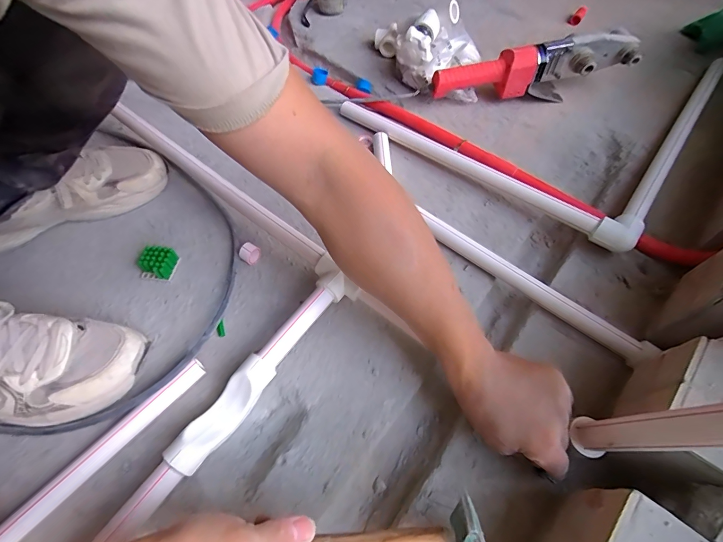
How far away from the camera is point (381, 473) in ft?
1.357

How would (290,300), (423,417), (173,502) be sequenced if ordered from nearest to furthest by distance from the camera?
(173,502)
(423,417)
(290,300)

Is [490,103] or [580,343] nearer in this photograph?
[580,343]

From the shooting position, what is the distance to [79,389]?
383 millimetres

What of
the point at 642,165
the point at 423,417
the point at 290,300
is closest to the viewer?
the point at 423,417

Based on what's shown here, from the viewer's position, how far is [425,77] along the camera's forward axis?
0.629 m

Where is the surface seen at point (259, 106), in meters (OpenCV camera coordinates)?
(-0.070, -0.112, 0.247)

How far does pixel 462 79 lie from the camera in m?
0.591

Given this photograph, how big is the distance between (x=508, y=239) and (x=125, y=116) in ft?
1.989

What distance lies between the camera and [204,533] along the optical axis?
242 mm

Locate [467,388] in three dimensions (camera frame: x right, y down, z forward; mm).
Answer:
(96, 107, 329)

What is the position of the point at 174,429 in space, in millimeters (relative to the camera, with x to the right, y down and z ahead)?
(-205, 174, 398)

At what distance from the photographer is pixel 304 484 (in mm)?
376

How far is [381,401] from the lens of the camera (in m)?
0.413

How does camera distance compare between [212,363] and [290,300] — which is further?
[290,300]

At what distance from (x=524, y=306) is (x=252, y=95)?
0.421 metres

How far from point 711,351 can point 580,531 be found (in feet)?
0.617

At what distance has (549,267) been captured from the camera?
544 millimetres

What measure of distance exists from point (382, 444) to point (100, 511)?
293 millimetres

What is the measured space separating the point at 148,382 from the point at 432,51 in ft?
2.200

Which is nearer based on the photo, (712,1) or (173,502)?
(173,502)

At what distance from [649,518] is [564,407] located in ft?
0.284

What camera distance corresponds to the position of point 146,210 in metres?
0.547
